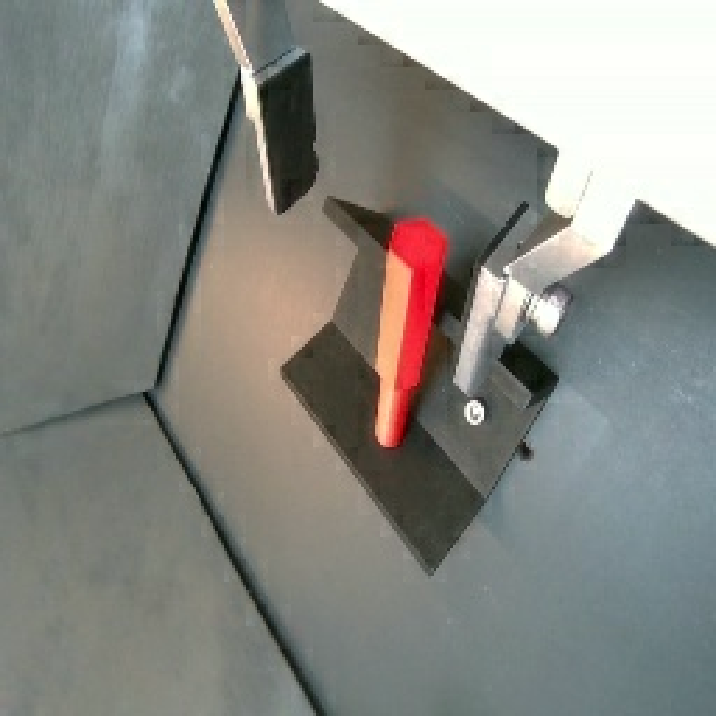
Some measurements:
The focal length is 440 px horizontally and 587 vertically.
more distant of the point at (669, 309) / the point at (132, 297)	The point at (132, 297)
the point at (636, 647) vs the point at (395, 96) closest	The point at (636, 647)
the point at (166, 426) range from camera	402 mm
the point at (448, 627) distance from lens	240 mm
depth of the point at (158, 328)	378 mm
